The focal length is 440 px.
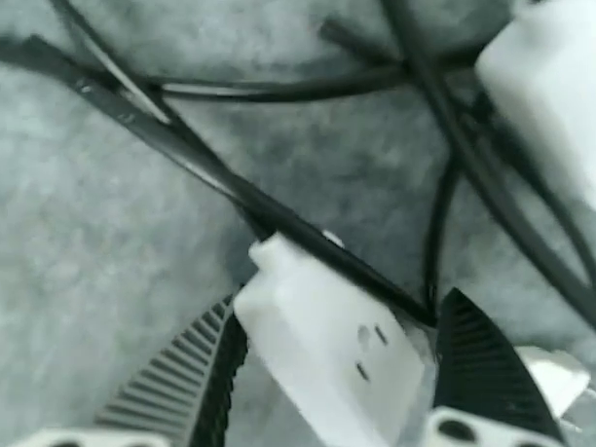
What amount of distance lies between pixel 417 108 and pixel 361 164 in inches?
0.78

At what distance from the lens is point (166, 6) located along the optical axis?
105mm

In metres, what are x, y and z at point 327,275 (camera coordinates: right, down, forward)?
(0.008, 0.014, 0.120)

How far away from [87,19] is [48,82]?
1.9 centimetres

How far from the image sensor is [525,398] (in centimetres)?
8.2

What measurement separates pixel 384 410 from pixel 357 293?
0.033 m

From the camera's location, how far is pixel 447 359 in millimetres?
94

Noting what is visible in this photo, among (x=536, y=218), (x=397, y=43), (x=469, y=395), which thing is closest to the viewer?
(x=469, y=395)

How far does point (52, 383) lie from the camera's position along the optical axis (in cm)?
15.1

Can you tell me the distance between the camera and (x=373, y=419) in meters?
0.119

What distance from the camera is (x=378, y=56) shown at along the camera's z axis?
0.109 m

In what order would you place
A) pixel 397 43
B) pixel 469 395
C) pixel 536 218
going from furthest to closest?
pixel 536 218 → pixel 397 43 → pixel 469 395

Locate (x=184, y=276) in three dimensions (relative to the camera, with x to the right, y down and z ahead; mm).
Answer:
(-34, 16, 133)

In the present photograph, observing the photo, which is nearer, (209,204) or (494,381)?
(494,381)

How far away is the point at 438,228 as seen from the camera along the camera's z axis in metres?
0.126

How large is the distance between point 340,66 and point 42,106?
77 mm

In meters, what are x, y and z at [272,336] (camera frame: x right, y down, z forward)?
(-0.007, 0.030, 0.115)

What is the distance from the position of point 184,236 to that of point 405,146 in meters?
0.067

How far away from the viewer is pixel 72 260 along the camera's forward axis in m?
0.131

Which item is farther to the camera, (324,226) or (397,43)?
(324,226)

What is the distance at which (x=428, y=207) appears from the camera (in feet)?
0.409

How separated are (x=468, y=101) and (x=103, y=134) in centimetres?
9.6
